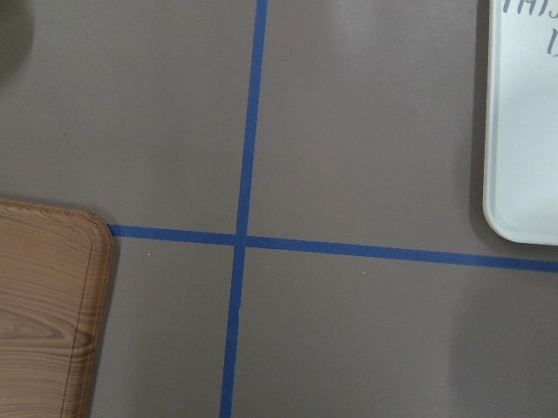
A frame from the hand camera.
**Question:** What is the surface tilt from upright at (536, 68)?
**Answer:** 89°

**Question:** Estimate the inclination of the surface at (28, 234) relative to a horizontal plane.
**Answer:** 2°

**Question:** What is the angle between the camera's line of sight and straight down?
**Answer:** 6°

